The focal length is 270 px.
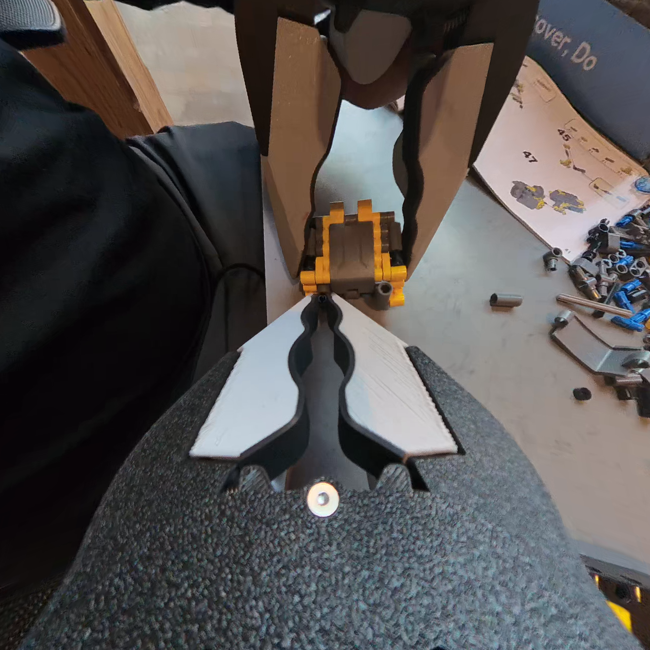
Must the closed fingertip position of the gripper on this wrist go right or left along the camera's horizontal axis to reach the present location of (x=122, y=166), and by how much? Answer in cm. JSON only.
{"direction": "left", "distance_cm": 14.2}

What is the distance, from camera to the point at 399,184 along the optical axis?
0.538 ft

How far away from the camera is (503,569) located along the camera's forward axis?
0.142 feet

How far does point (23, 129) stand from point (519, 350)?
0.296 metres

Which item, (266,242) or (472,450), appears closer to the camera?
(472,450)

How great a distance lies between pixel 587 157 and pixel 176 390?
1.265ft

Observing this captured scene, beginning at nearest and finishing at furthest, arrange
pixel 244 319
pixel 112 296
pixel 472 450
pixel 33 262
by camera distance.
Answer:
pixel 472 450
pixel 33 262
pixel 112 296
pixel 244 319

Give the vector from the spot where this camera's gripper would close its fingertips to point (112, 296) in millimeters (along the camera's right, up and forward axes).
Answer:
(-125, 3, 9)

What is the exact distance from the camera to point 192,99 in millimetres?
1183

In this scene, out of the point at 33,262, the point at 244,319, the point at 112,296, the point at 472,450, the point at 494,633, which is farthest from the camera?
the point at 244,319

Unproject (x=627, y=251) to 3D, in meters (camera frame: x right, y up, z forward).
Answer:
(0.214, 0.052, 0.193)

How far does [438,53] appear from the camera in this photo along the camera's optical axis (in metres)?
0.107

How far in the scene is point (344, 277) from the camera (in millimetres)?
148

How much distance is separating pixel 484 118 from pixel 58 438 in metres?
0.270

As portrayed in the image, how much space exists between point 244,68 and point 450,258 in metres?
0.154

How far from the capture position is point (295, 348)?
0.319 ft

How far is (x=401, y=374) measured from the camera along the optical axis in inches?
3.37

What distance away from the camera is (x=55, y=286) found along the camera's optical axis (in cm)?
13.5

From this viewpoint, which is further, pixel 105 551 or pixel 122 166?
pixel 122 166

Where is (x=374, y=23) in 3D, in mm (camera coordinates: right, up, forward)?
(19, 115, 104)

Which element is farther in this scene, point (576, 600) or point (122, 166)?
point (122, 166)

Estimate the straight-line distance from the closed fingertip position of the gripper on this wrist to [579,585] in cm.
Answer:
12.9

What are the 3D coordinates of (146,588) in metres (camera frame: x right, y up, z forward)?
(-0.027, -0.040, 0.041)

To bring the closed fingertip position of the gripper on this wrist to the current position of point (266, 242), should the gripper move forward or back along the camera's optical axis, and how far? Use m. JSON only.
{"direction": "forward", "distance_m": 0.031}

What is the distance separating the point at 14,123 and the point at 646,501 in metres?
0.378

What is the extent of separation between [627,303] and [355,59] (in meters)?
0.218

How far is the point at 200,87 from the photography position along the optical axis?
1.211 m
